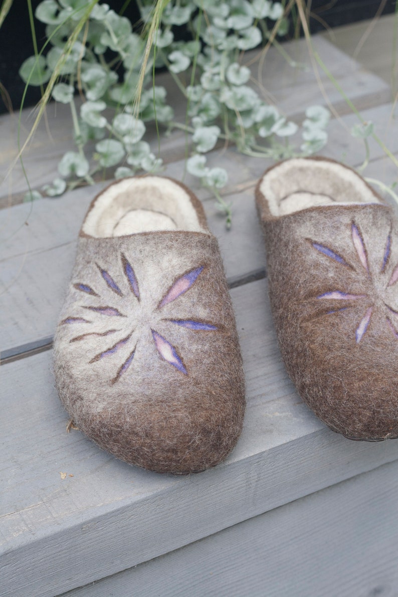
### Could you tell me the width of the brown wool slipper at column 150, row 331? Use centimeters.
11.0

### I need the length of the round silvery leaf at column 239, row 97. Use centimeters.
3.2

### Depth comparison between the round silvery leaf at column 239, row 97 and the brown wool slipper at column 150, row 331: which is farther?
round silvery leaf

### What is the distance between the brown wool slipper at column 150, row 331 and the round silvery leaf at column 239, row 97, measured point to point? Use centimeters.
27.5

